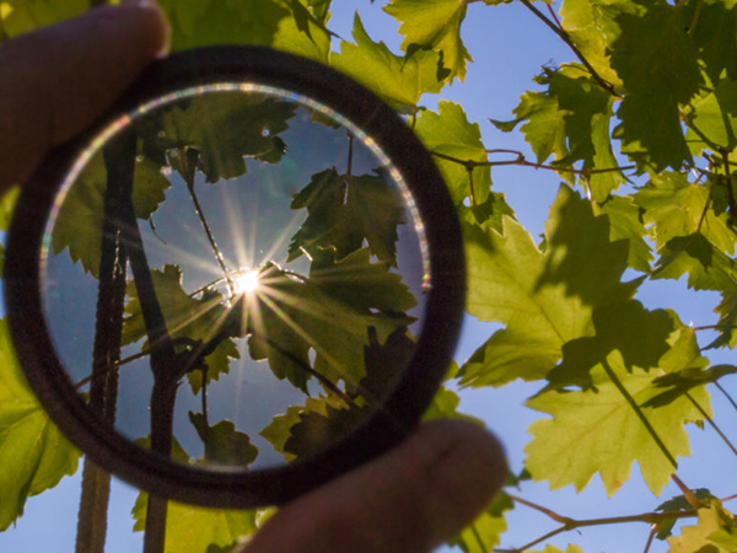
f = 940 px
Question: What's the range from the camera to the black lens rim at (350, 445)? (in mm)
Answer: It's roughly 136 mm from the lens.

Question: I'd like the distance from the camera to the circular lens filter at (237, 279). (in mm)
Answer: That's 156 mm.

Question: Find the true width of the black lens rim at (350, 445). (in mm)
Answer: Looks like 67 mm.

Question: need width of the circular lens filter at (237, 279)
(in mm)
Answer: Around 70 mm across.

